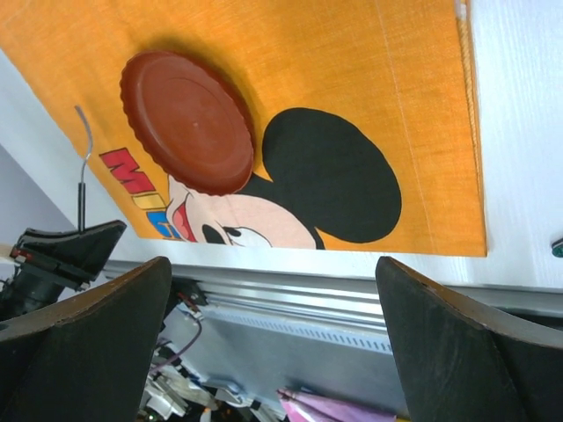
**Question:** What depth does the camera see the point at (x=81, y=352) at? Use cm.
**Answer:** Roughly 8.1 cm.

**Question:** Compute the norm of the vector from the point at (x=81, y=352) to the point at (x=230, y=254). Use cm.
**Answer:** Roughly 45.7 cm.

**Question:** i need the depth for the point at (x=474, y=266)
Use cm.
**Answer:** Roughly 33.2 cm.

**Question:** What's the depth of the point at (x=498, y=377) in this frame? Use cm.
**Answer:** Roughly 6.8 cm.

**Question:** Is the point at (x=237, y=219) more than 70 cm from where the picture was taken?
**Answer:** No.

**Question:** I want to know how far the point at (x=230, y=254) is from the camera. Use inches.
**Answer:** Roughly 21.1 in.

